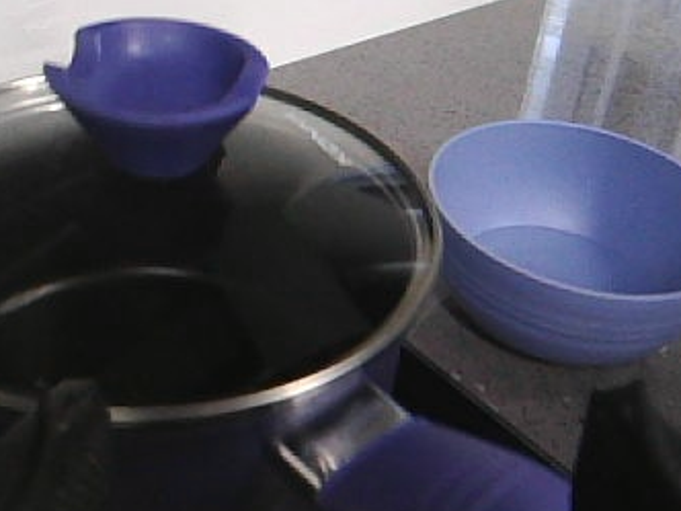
What forward advance puts the fingertips level with the periwinkle ribbed bowl at (589, 245), in centimetres? No need to be exact.

39

how much to nudge the hand left or right for the periwinkle ribbed bowl at (589, 245)
Use centimetres. No need to be exact.

13 to the right

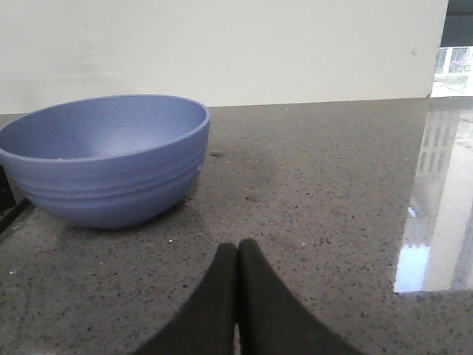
What forward advance puts the fingertips level with the periwinkle ribbed bowl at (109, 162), in centimetres? No need to be exact.

9

how much to nudge the hand left or right for the periwinkle ribbed bowl
Use centimetres. No need to be exact.

7 to the left

